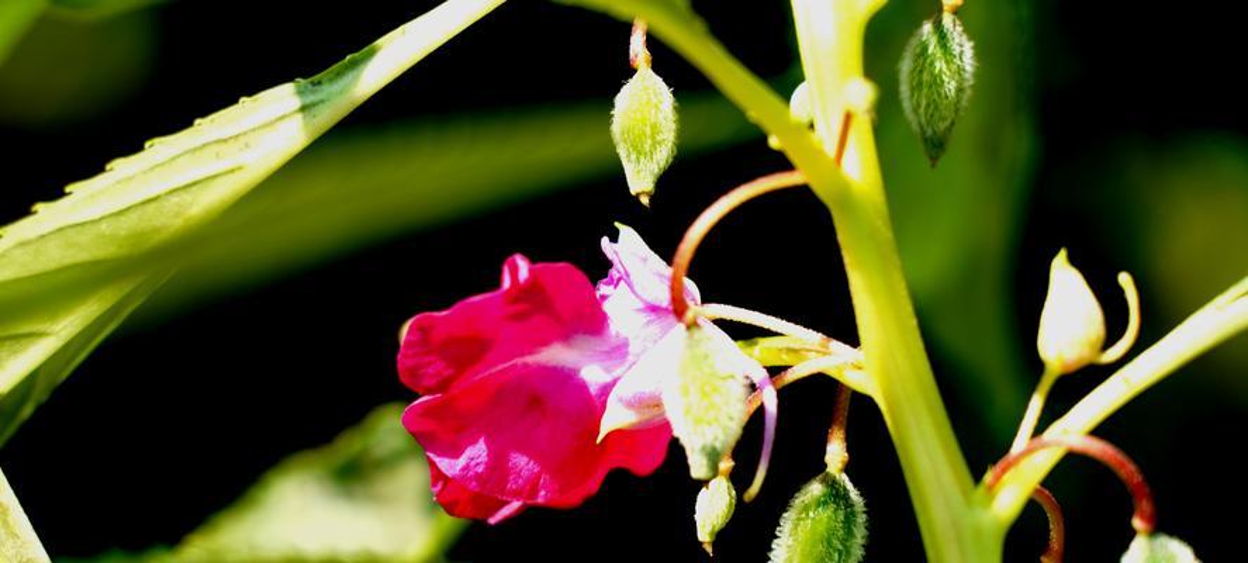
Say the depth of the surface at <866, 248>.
28.5 centimeters.
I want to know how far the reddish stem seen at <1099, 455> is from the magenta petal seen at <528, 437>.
7.1 centimeters.
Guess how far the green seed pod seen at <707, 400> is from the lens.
28.0 centimeters.
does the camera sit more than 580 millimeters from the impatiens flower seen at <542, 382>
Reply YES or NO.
NO.
